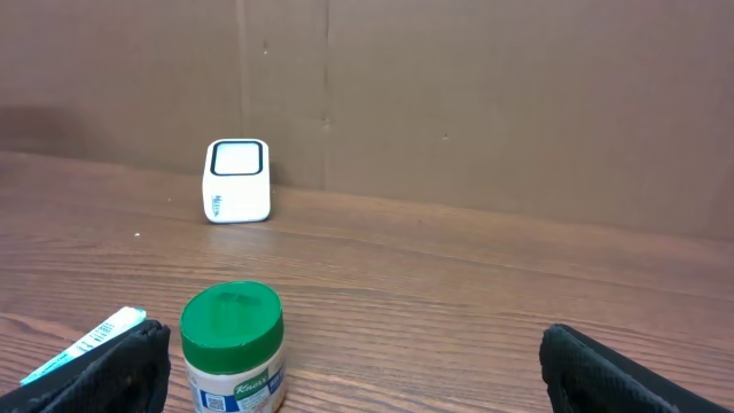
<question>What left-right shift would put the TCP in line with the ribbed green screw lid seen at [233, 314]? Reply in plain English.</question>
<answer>Centering the tool tip on the ribbed green screw lid seen at [233, 314] calls for a sideways translation of 8.7 centimeters left.</answer>
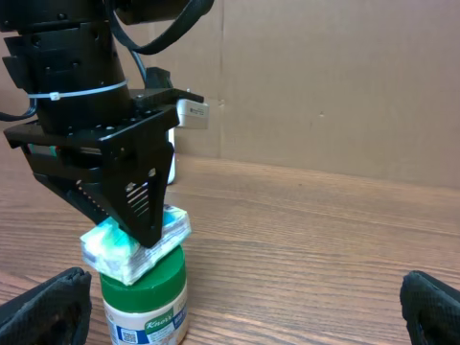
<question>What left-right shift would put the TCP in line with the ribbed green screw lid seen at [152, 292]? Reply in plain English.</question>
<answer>Centering the tool tip on the ribbed green screw lid seen at [152, 292] calls for a sideways translation of 7.3 centimeters left.</answer>
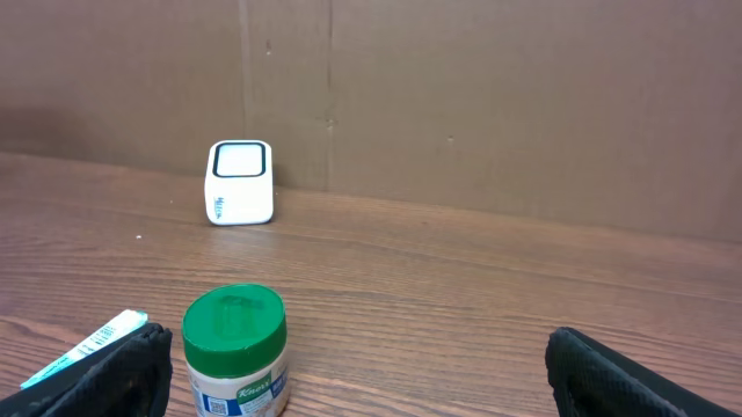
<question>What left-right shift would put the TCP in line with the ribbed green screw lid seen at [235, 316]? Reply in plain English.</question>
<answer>Centering the tool tip on the ribbed green screw lid seen at [235, 316] calls for a sideways translation of 8.7 centimeters left.</answer>
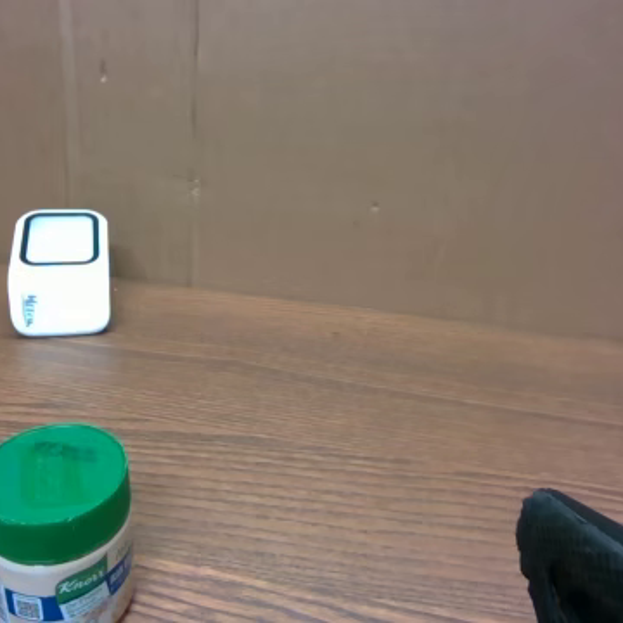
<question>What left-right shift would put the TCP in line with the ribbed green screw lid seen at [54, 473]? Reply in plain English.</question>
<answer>Centering the tool tip on the ribbed green screw lid seen at [54, 473] calls for a sideways translation of 8.7 centimeters left.</answer>
